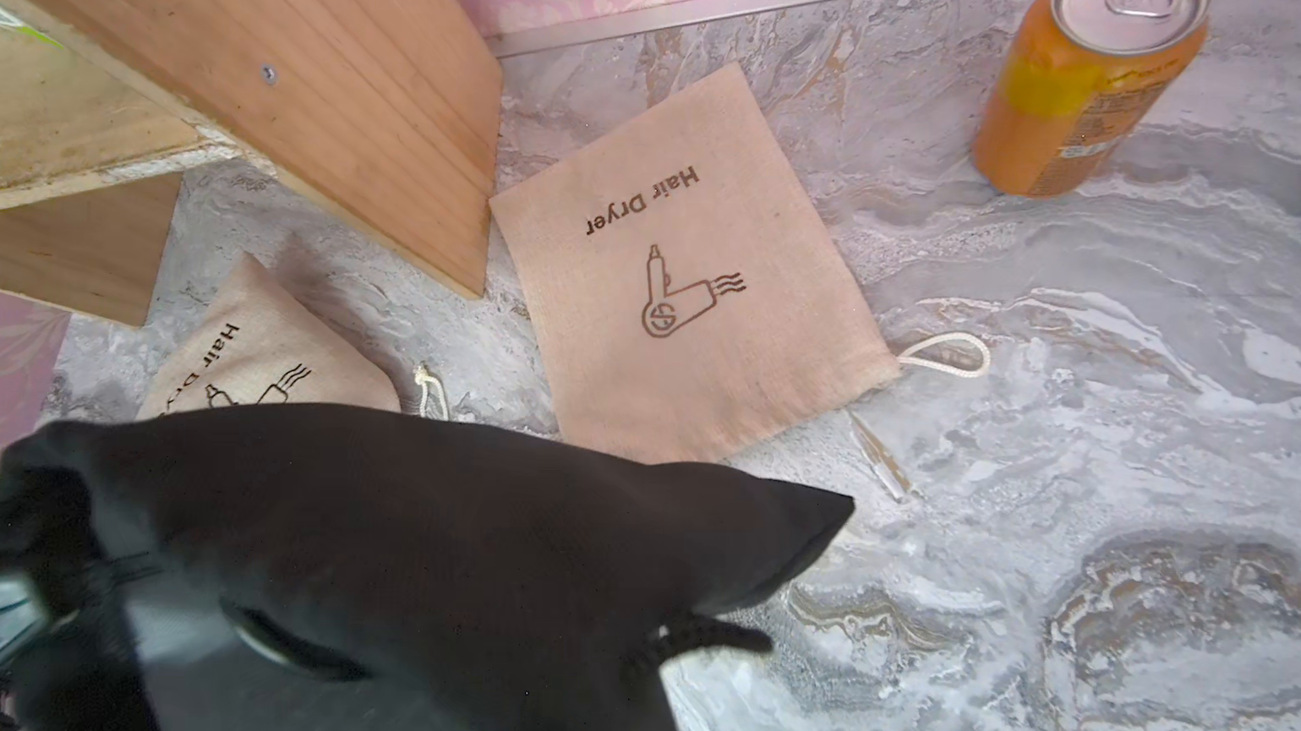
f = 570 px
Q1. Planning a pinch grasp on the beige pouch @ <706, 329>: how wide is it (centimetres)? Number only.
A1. 20.6

